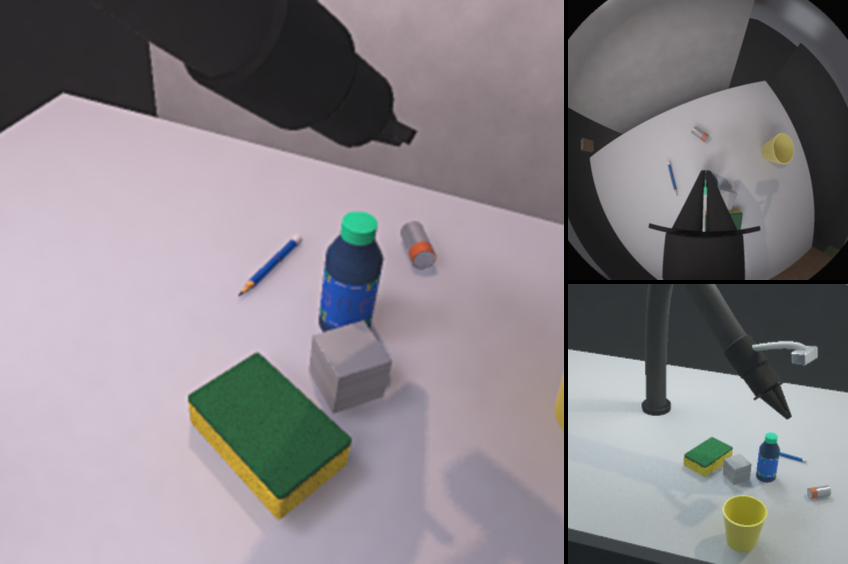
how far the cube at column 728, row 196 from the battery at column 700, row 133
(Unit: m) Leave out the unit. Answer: 0.192
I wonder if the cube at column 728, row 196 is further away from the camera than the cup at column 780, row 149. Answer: nope
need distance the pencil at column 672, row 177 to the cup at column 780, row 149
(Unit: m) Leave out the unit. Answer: 0.361
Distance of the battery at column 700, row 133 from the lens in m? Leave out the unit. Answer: 0.310
